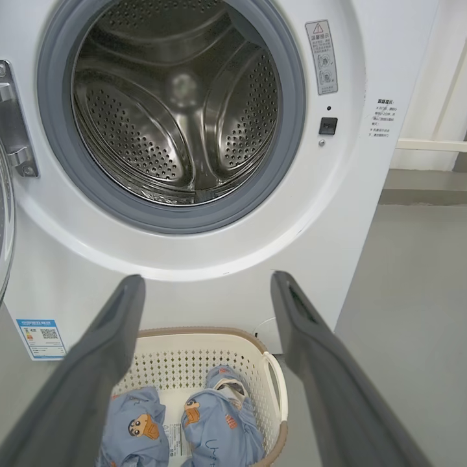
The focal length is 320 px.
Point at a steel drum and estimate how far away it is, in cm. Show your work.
Pixel: (171, 111)
Edge pixels: (73, 102), (277, 102)
Apparent size = 277 − 73 = 204 px
True size ≈ 25.2 cm
Distance = focal length × true size ÷ apparent size = 320 × 25.2 ÷ 204 = 39.5 cm
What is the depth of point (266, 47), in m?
0.359
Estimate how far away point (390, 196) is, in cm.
126.2
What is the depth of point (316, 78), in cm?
37.6
